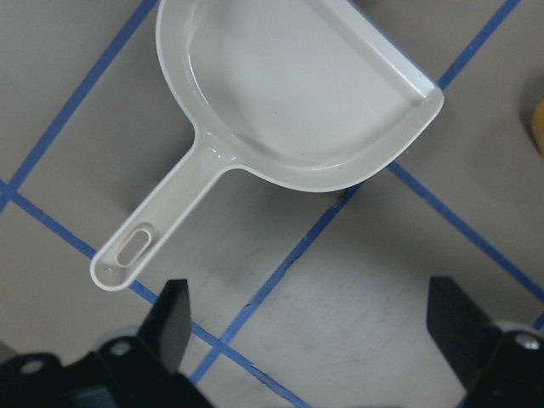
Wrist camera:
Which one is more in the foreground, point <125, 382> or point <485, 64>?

point <125, 382>

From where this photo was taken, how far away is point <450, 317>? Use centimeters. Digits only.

12.9

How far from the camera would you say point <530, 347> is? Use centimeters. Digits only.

9.9

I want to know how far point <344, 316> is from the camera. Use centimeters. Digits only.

37.8

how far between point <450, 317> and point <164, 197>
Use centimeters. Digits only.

24.6

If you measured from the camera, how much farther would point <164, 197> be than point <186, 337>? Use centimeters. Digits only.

18.3

